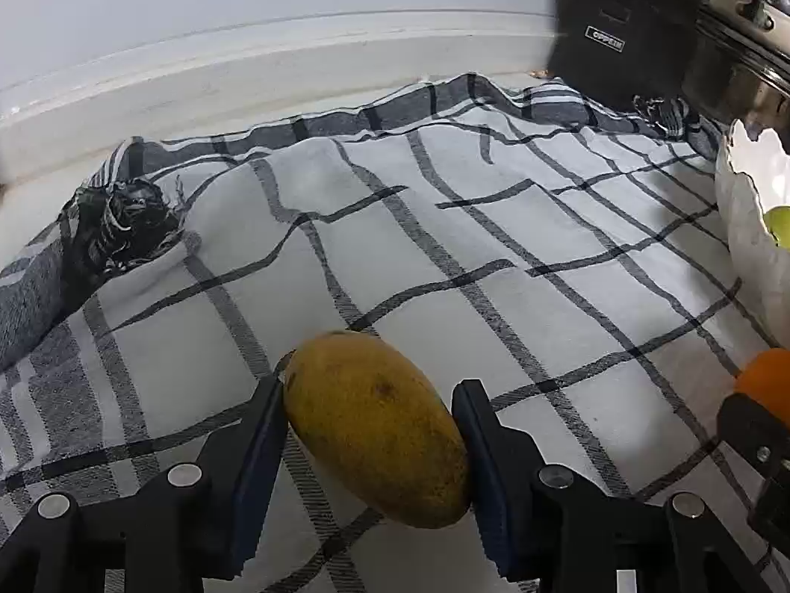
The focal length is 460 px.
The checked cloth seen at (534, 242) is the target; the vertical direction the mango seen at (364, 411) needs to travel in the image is up.
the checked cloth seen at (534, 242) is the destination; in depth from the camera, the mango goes farther
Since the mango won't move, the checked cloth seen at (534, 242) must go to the left in the image to meet it.
